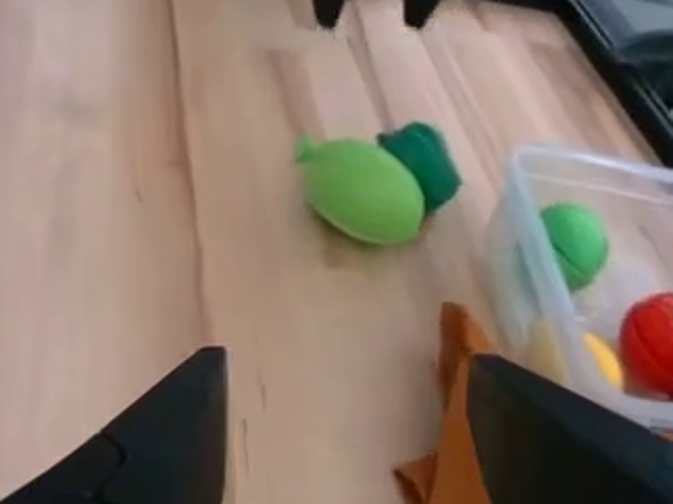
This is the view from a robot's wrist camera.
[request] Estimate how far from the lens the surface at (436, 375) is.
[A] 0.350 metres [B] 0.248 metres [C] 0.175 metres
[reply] A
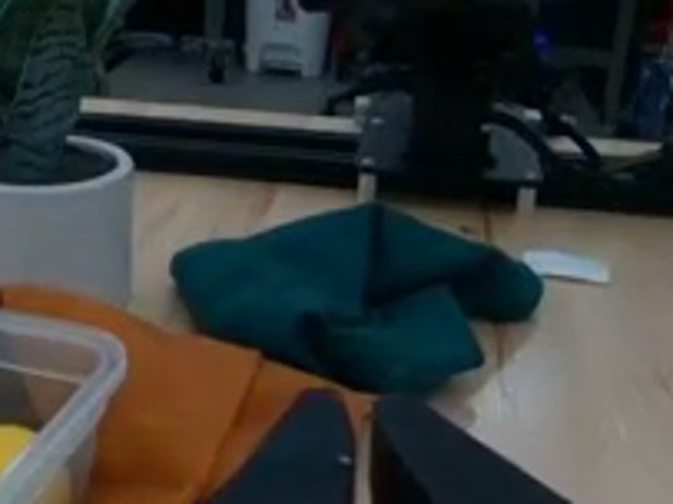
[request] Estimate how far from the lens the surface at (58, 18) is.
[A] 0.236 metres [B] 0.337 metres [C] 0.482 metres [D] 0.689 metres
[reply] C
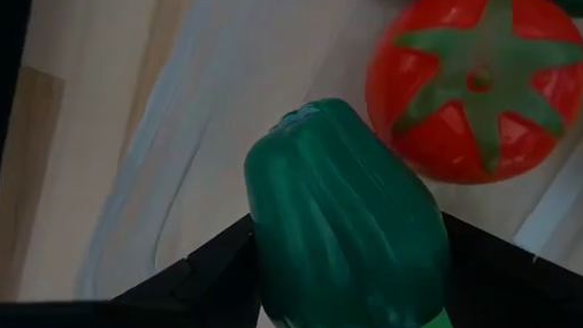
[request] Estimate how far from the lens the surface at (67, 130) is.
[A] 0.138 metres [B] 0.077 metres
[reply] A
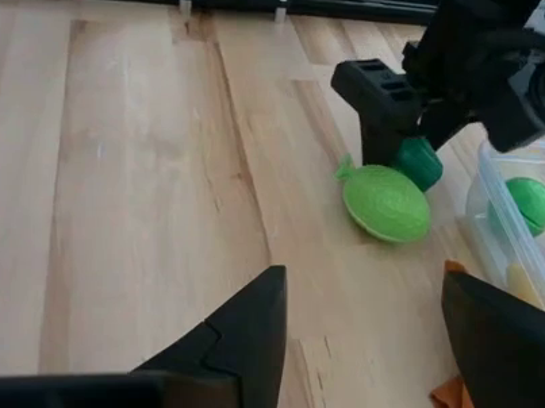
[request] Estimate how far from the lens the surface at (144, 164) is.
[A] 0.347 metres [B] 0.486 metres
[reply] A
